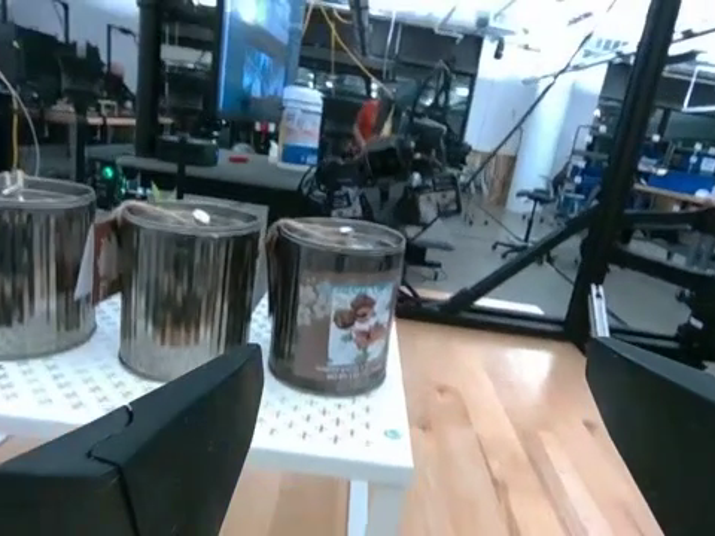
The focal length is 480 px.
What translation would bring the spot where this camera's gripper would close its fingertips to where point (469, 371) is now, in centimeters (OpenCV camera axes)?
(13.6, 11.8, 52.8)

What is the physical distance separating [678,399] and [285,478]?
370 millimetres

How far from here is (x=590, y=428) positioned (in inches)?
21.36

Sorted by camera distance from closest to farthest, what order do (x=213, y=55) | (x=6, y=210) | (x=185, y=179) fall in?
(x=6, y=210) → (x=213, y=55) → (x=185, y=179)

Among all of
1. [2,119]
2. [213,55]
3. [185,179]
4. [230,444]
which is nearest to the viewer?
[230,444]

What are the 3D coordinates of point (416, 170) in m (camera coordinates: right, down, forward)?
(0.079, -0.130, 0.641)

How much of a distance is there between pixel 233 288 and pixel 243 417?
180mm

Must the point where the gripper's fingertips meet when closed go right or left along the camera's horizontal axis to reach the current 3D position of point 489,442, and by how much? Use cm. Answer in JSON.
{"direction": "right", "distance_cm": 12.0}

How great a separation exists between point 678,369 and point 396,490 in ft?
0.59

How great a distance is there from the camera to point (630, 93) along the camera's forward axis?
0.69 m

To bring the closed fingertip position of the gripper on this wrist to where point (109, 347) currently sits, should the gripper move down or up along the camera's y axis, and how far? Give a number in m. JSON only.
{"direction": "down", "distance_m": 0.027}

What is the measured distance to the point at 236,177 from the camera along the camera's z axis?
1108mm

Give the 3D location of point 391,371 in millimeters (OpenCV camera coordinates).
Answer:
(22, 68, 317)

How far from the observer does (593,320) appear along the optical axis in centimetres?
74.1

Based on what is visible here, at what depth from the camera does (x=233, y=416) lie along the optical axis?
0.09 m

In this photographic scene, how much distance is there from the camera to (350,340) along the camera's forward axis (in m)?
0.27

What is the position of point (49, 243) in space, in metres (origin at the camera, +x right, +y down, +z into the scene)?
(-0.161, -0.013, 0.257)

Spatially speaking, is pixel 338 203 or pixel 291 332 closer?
pixel 291 332

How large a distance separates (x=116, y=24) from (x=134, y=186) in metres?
3.51

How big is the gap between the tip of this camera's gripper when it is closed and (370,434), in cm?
15.4

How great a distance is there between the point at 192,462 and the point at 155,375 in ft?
0.69

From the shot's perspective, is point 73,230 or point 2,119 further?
point 2,119

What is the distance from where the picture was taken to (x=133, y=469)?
0.203 ft

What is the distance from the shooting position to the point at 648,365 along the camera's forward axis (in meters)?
0.09

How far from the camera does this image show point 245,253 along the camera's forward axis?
26.7 centimetres

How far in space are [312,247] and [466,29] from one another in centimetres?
456.6

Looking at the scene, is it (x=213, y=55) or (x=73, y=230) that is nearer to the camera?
(x=73, y=230)
